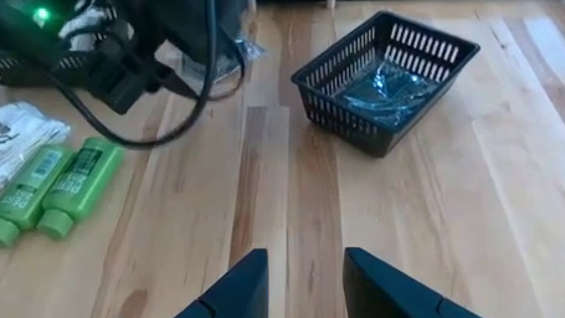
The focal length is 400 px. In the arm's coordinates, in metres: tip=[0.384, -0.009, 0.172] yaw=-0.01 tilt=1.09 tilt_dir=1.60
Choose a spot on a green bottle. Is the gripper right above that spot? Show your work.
Green bottle: at (15, 211)
Where the gripper would land: below the picture
Gap right in the picture ~ -0.226 m
Gap up in the picture ~ 0.140 m
Picture right, in the arm's axes = (cos(yaw), sin(yaw)) = (cos(-0.01), sin(-0.01)) = (1.000, -0.010)
Picture up, in the arm's axes = (-sin(yaw), cos(yaw)) = (0.010, 1.000)
Move = gap right * picture right + gap up * picture up = -0.226 * (1.000, -0.010) + 0.140 * (0.010, 1.000) = (-0.225, 0.142) m
Target = tip + move = (0.384, -0.009) + (-0.225, 0.142) = (0.159, 0.133) m
Length of the move = sqrt((-0.225)**2 + 0.142**2) = 0.266 m
Lined up (within 0.02 m)? 0.266 >= 0.02, so no
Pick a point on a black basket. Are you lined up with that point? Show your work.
Black basket: at (391, 37)
Where the gripper would land: below the picture
Gap right in the picture ~ 0.106 m
Gap up in the picture ~ 0.354 m
Picture right, in the arm's axes = (cos(yaw), sin(yaw)) = (cos(-0.01), sin(-0.01)) = (1.000, -0.010)
Picture up, in the arm's axes = (-sin(yaw), cos(yaw)) = (0.010, 1.000)
Move = gap right * picture right + gap up * picture up = 0.106 * (1.000, -0.010) + 0.354 * (0.010, 1.000) = (0.110, 0.353) m
Target = tip + move = (0.384, -0.009) + (0.110, 0.353) = (0.494, 0.344) m
Length of the move = sqrt(0.110**2 + 0.353**2) = 0.370 m
Lined up (within 0.02 m)? 0.370 >= 0.02, so no
